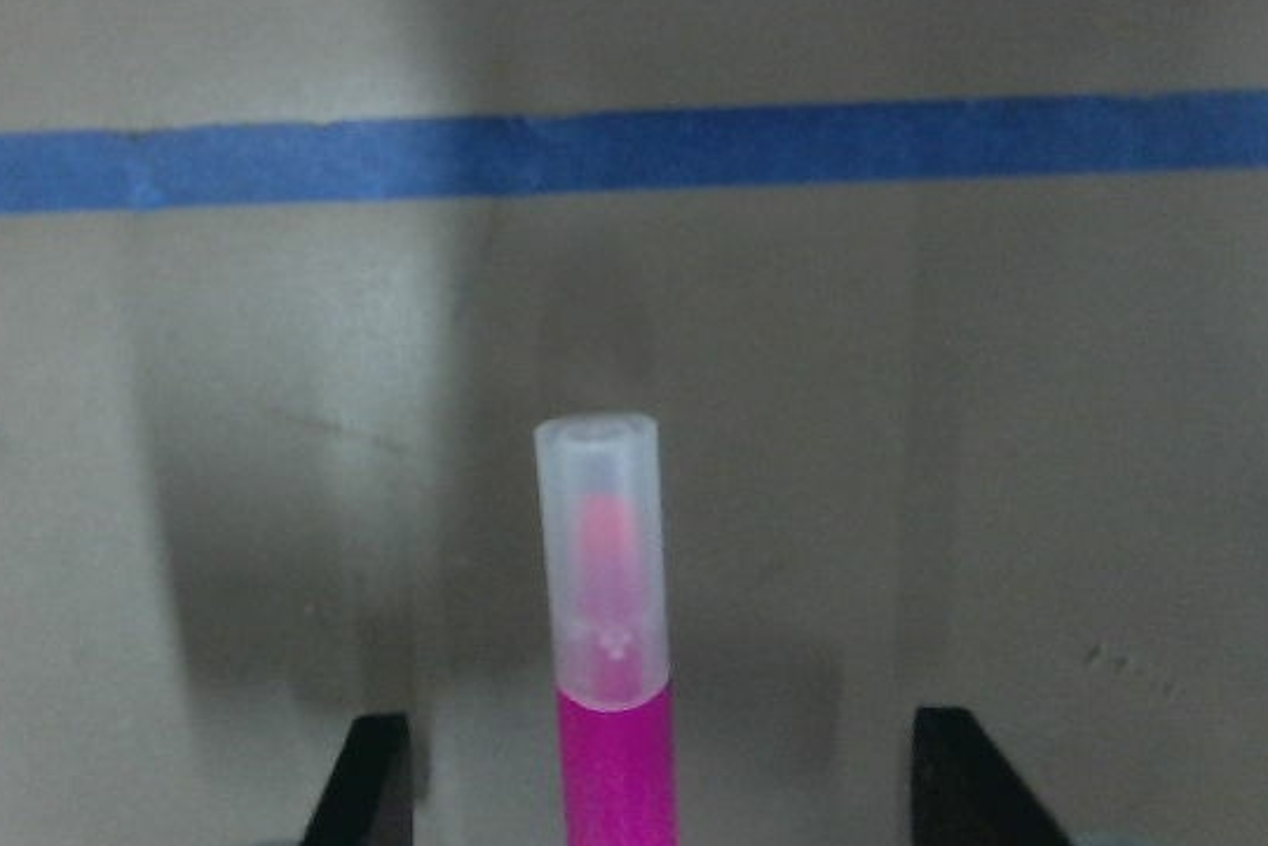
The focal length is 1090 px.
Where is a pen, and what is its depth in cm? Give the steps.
Pixel: (596, 458)
Endpoints: (556, 675), (668, 667)
Span in the image = sqrt((668 - 556)^2 + (675 - 667)^2) = 112 px
Real span: about 1.5 cm
Distance from the camera = focal length * real span / span in the image = 1090 * 1.5 / 112 = 14.6 cm
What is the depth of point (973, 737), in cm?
14.0
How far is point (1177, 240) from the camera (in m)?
0.143
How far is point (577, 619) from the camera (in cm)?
14.6
